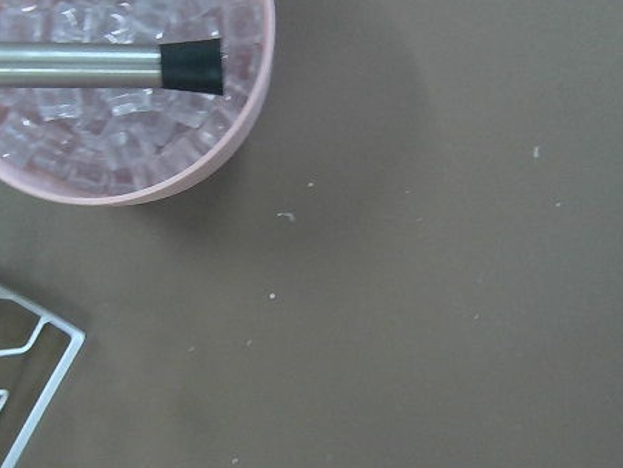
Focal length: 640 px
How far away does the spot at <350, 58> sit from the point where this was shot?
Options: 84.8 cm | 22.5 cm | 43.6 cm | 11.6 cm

43.6 cm

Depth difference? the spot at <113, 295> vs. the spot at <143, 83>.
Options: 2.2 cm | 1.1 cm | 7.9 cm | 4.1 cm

7.9 cm

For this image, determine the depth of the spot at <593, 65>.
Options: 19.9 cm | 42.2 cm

42.2 cm

